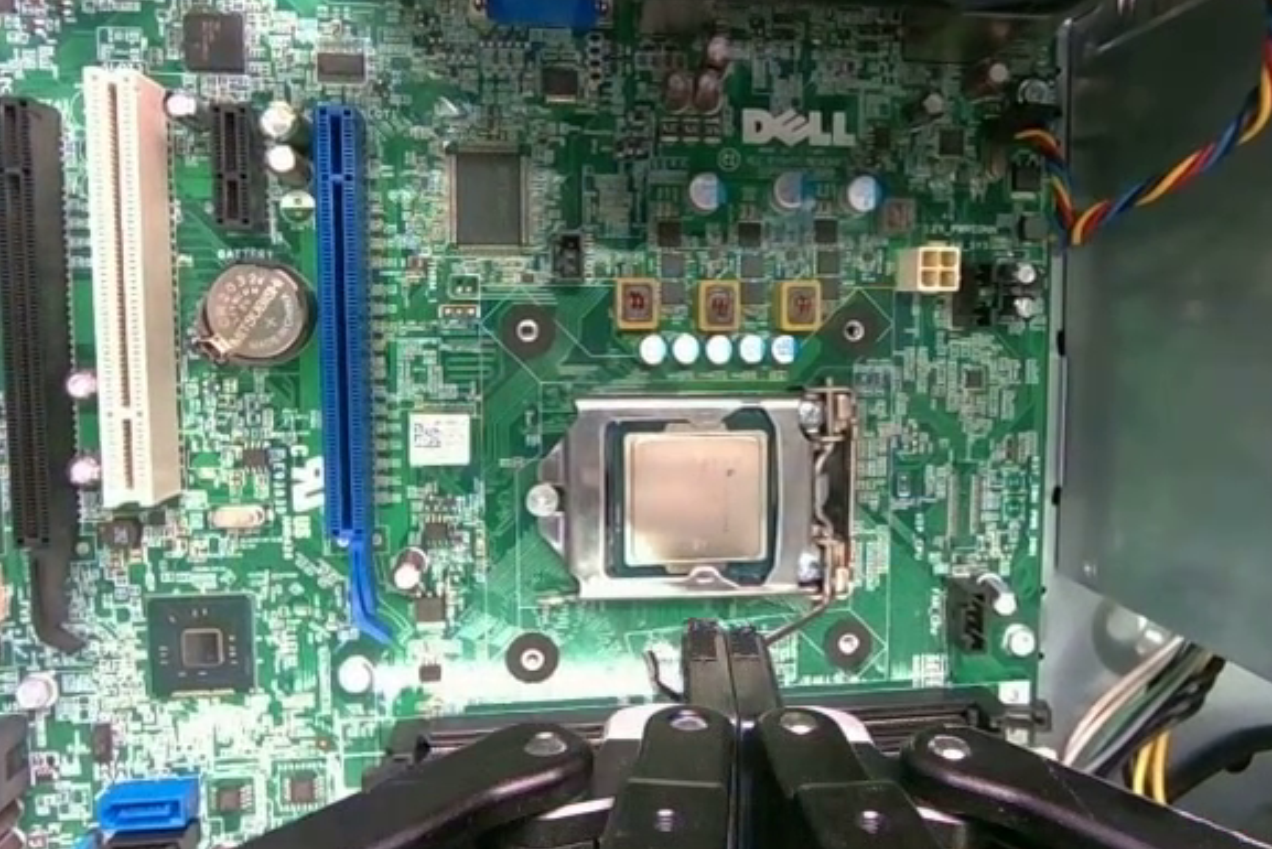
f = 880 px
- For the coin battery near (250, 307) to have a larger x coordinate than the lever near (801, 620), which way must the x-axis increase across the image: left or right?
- Left.
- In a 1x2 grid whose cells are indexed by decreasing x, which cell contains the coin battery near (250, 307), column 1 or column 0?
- Column 1.
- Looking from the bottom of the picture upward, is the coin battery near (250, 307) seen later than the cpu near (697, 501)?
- Yes.
